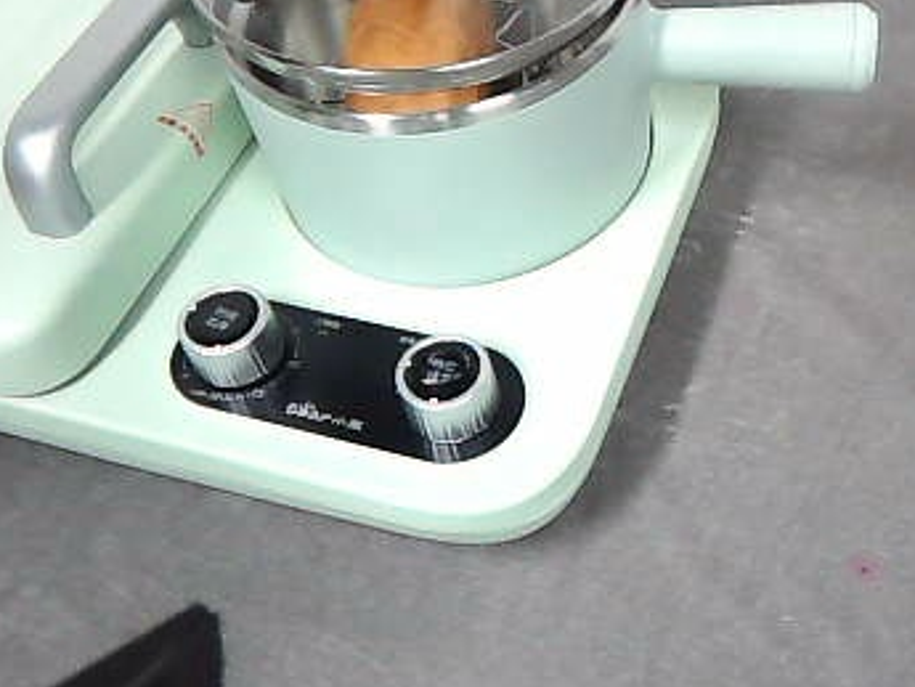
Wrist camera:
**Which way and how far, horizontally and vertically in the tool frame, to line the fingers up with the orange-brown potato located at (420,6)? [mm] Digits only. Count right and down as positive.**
-58, -34

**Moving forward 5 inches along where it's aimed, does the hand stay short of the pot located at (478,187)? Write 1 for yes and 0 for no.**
1

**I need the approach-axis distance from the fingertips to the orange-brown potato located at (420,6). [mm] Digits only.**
326

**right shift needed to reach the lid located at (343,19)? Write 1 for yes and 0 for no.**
0

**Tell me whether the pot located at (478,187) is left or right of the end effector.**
left

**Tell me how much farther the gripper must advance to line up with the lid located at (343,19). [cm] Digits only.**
34.3

